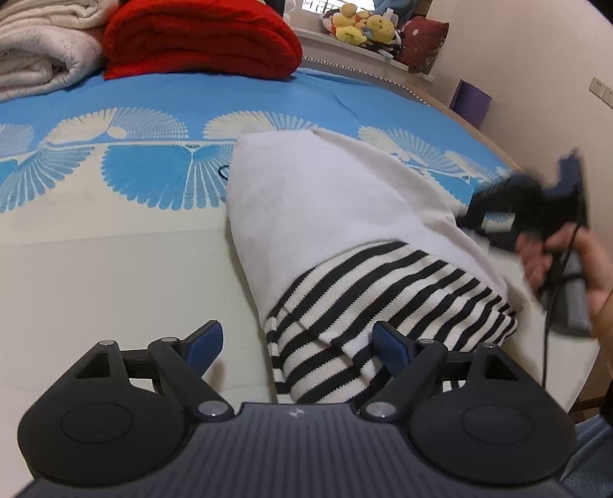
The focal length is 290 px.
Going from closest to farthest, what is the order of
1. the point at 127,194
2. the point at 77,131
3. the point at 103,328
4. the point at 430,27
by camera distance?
1. the point at 103,328
2. the point at 127,194
3. the point at 77,131
4. the point at 430,27

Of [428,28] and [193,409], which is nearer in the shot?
[193,409]

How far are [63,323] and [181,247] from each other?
132mm

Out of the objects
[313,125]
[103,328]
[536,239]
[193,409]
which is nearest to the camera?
[193,409]

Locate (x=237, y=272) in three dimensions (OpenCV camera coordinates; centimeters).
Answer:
(-5.7, 1.3, 25.2)

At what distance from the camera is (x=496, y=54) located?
98.0 centimetres

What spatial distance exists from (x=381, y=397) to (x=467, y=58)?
181.8cm

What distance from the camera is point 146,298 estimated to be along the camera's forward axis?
0.683 ft

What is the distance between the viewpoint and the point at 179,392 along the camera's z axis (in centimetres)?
6.5

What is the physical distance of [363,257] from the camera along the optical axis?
168 millimetres

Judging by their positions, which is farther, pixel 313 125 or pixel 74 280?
pixel 313 125

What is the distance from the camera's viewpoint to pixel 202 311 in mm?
218

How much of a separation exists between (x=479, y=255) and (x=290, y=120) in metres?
0.46

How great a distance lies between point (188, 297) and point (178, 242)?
0.209ft

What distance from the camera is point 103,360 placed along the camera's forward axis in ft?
0.26

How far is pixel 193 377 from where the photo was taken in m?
0.07

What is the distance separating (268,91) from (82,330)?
26.29 inches

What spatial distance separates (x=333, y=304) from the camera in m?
0.15

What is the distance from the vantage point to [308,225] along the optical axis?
7.28 inches

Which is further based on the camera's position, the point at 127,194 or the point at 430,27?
the point at 430,27

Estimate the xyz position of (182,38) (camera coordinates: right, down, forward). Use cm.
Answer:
(-30.7, -56.8, 53.1)

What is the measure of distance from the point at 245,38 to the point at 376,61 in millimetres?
912

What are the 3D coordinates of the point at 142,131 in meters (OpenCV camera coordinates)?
(-0.253, -0.201, 0.374)
